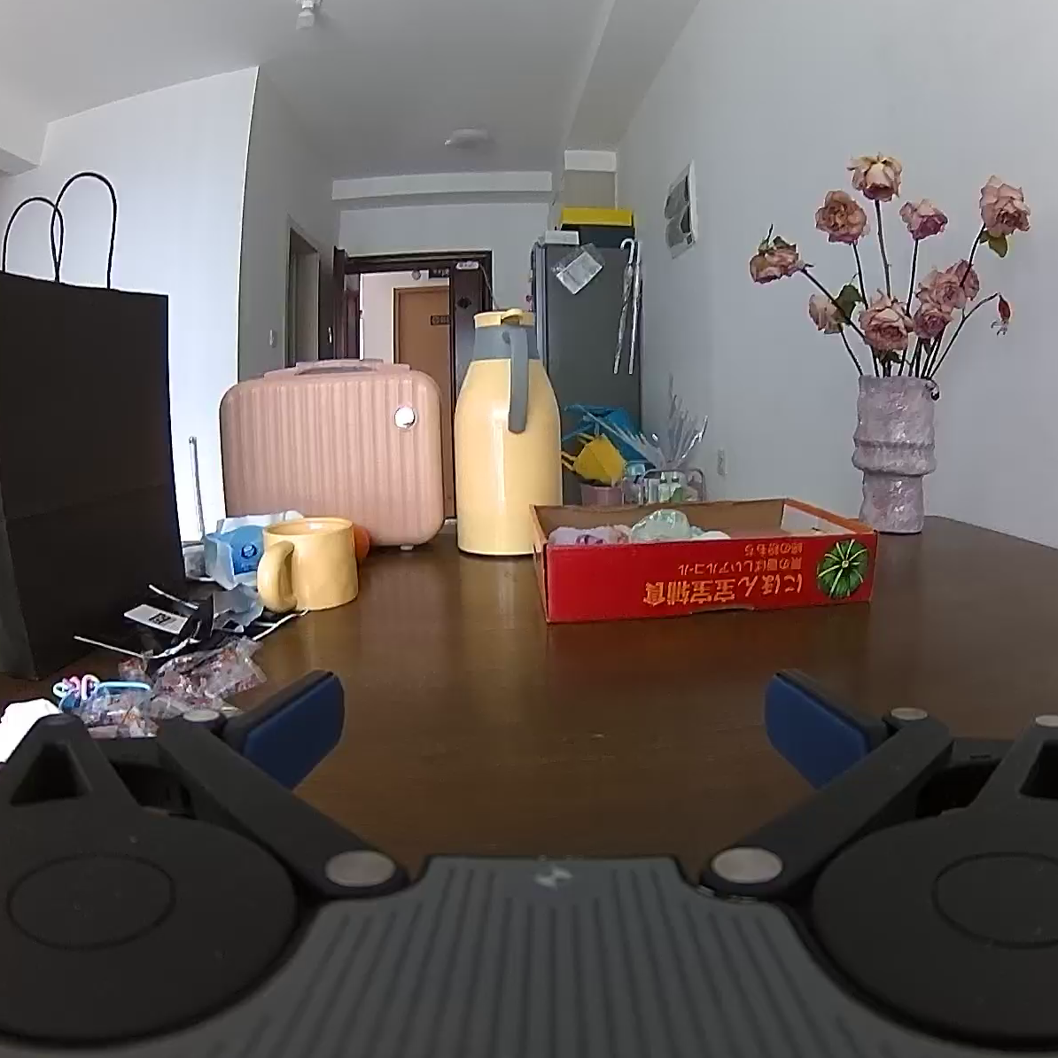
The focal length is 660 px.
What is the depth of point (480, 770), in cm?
33.8
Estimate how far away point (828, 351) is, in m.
1.511
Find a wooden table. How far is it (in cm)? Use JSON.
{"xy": [526, 718], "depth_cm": 39.9}
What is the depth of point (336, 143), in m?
3.655
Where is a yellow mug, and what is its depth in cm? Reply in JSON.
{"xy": [309, 563], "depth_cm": 60.1}
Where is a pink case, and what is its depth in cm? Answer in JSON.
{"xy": [331, 452], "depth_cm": 82.0}
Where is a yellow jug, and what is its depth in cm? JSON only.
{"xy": [506, 452], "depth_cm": 80.9}
